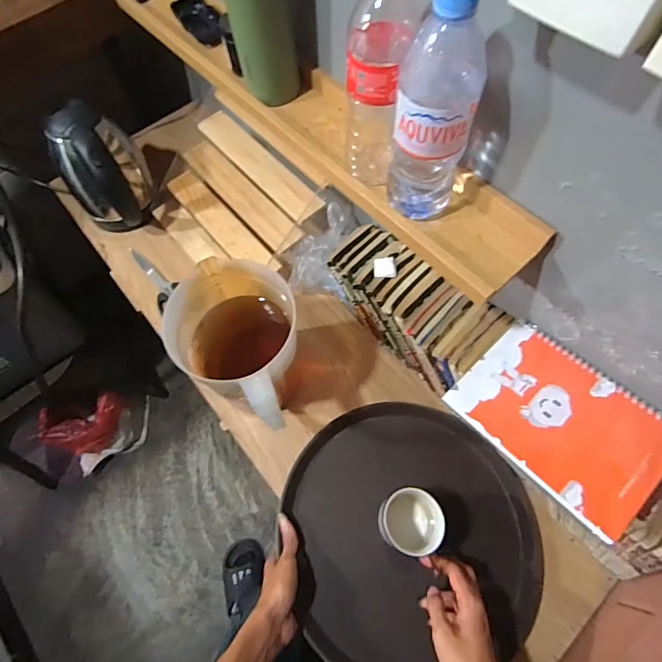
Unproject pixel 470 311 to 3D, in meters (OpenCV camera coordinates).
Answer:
(0.188, -0.031, 0.603)

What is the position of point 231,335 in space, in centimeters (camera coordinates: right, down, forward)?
(-14.6, 0.2, 63.2)

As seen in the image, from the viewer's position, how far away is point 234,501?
131.0 centimetres

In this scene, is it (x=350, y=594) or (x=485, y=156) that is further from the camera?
(x=350, y=594)

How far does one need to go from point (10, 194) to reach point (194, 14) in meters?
0.55

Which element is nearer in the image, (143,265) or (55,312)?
(143,265)

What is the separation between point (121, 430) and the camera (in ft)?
4.22

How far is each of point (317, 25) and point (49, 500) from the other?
140.4 cm

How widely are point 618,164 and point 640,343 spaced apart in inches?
8.03

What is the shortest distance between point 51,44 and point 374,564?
1108 millimetres

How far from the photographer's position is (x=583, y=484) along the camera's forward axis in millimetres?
485

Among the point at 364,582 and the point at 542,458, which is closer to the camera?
the point at 542,458

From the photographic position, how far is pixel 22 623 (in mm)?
1160

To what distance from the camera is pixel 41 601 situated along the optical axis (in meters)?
1.20

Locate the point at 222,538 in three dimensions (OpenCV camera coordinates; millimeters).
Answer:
(-307, 564, 1277)

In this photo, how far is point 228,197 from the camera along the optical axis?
734mm

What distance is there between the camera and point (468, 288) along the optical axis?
0.44 m

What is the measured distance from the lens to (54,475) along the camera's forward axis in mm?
1282

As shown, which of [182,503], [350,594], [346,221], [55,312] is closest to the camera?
[350,594]

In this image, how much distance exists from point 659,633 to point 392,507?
0.965 ft

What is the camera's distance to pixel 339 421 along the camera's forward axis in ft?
2.19

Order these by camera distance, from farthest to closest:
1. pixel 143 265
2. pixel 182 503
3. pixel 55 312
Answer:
pixel 182 503
pixel 55 312
pixel 143 265

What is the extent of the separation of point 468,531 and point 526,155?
47.8cm
